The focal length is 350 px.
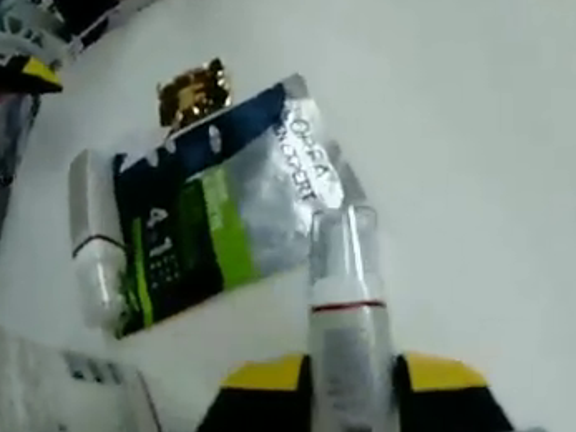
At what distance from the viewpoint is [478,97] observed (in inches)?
6.81

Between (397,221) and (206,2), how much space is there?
37.6 centimetres

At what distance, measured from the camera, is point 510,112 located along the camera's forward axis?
0.528ft

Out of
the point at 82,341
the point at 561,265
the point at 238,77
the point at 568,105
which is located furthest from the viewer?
the point at 238,77

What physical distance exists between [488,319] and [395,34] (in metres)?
0.21

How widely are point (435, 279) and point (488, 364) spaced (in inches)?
1.71

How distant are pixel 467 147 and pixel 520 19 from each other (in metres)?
0.15

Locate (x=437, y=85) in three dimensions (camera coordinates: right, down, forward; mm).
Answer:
(89, -80, 187)

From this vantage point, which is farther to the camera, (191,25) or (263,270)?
(191,25)

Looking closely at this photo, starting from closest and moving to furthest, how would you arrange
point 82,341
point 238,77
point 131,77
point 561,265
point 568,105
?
point 561,265 → point 568,105 → point 82,341 → point 238,77 → point 131,77

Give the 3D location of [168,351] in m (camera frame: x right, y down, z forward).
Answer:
(-0.063, 0.068, 0.162)

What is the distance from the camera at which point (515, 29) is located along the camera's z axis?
0.631ft

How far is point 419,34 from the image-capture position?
0.709 ft

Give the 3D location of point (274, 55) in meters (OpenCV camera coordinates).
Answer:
(-0.014, -0.124, 0.253)

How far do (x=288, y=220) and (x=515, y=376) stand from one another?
0.13 meters

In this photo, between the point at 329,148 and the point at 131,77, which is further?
the point at 131,77

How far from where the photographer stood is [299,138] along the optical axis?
19.3 cm

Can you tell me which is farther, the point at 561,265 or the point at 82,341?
the point at 82,341

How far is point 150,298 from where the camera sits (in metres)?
0.18

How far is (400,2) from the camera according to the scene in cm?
24.5

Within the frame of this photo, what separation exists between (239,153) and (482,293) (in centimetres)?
15.0

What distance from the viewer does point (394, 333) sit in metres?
0.13

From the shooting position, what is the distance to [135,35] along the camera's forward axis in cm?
39.6
